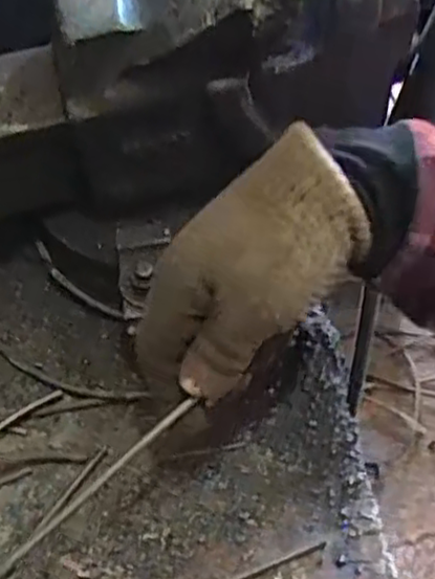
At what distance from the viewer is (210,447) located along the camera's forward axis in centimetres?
44.2

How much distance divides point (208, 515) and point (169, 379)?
10.7 centimetres

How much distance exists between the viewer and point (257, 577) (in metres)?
0.401

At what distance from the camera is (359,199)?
1.060 ft

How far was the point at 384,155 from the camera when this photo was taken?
0.323 m

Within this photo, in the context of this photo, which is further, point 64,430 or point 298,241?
point 64,430

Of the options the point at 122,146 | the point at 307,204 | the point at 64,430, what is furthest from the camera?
the point at 64,430

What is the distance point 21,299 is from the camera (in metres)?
0.502

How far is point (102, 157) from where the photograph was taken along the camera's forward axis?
1.385ft

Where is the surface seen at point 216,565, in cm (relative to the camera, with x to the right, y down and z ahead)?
(-0.1, 15.5, 40.5)

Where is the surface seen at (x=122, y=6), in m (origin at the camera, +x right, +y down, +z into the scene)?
(-0.048, -0.140, 0.368)

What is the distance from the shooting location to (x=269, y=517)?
0.420m

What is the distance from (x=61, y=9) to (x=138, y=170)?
0.098 m

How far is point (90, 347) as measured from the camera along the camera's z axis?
1.572ft

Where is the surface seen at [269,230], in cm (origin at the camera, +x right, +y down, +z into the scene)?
(2.2, -2.5, 32.1)

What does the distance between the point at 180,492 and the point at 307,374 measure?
103 mm

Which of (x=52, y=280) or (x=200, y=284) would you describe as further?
(x=52, y=280)

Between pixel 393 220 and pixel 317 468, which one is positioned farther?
pixel 317 468

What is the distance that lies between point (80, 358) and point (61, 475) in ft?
0.255

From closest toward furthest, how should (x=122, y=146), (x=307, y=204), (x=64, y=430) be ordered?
(x=307, y=204) → (x=122, y=146) → (x=64, y=430)

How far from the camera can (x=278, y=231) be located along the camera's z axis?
32.0 centimetres

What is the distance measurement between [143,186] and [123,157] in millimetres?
26

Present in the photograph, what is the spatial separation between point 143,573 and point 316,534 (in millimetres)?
100
